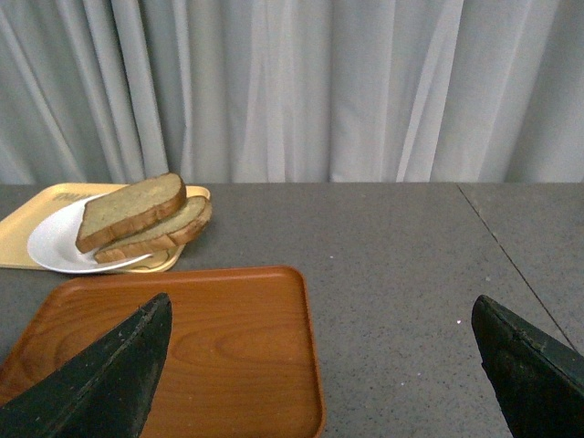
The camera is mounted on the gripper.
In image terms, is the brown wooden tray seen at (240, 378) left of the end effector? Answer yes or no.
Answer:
Yes
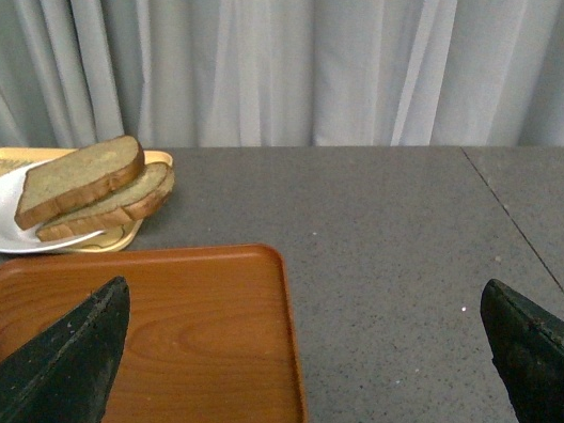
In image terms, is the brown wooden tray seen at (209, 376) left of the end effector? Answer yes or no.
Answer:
Yes
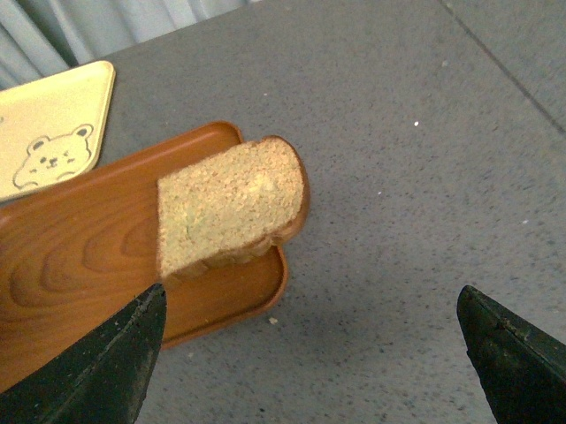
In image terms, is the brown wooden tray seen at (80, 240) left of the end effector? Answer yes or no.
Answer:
Yes
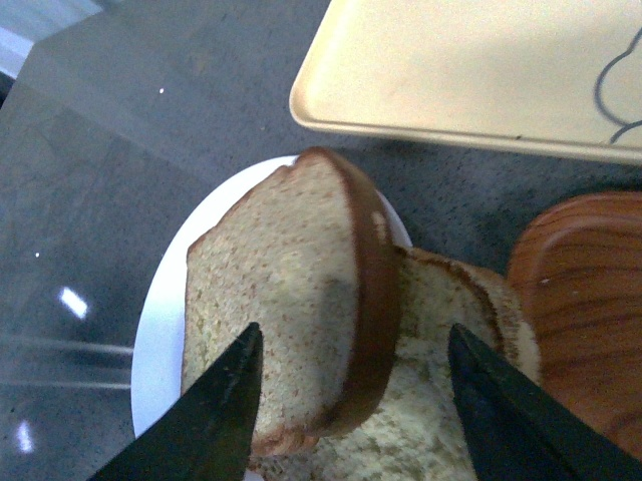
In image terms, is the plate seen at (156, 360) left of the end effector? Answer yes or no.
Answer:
Yes
